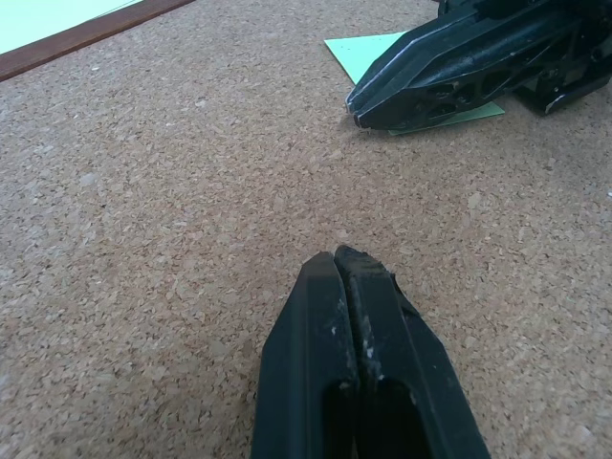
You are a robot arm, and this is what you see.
Question: How far are the surface at (539, 218) and the surface at (397, 333) from each other in millimetres? A rough figure will do. Leave out the unit.
Answer: 82

Question: What's the depth of the surface at (31, 250) in this frame in millimetres? A rough figure will do. Leave out the unit.
Answer: 108

Question: Who is nearer to the camera, the surface at (466, 288) or the surface at (397, 333)?
Answer: surface at (397, 333)

